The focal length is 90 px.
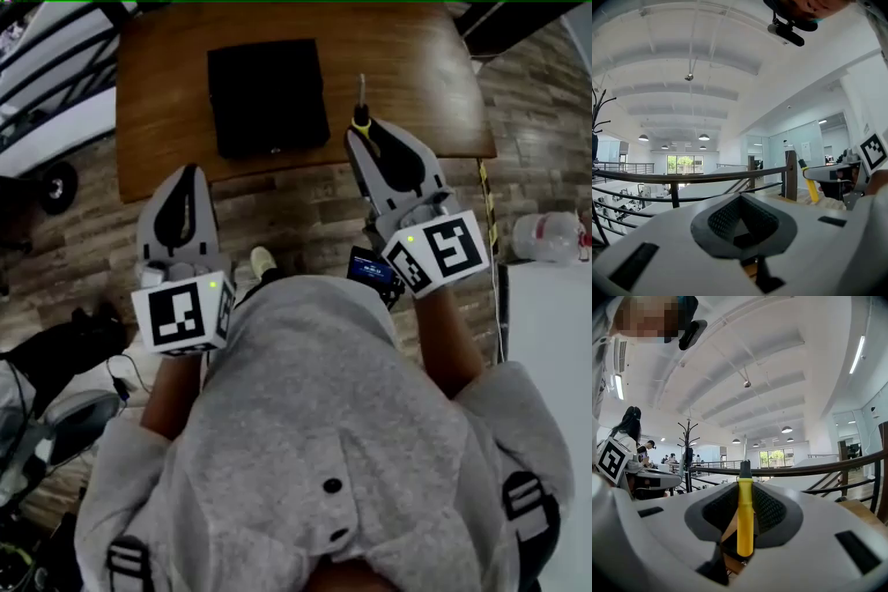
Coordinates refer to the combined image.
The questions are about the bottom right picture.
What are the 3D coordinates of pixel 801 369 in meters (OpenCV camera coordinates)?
(2.094, -2.578, 2.022)

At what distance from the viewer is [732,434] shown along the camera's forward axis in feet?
21.83

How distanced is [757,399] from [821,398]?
277.8cm

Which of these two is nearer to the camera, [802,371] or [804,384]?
[802,371]

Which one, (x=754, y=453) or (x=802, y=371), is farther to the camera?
(x=754, y=453)

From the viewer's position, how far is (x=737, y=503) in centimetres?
9.7

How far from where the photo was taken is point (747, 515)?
8.7 centimetres

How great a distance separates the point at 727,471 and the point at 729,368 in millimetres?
2978

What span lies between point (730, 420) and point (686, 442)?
482.3 cm

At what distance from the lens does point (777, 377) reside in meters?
2.56

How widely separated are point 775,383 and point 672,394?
14.078 ft

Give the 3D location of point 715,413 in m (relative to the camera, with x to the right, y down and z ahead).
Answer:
(-1.408, -1.716, 4.736)

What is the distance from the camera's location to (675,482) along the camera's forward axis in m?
0.17

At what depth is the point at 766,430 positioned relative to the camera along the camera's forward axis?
6.33 metres

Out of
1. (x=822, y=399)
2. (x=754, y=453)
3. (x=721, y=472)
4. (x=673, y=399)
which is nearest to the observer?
(x=721, y=472)

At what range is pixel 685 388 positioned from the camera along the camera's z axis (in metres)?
2.84

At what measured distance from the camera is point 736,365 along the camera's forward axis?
206.0 cm

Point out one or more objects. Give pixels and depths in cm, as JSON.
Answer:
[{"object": "yellow screwdriver", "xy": [744, 516], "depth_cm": 8.6}]
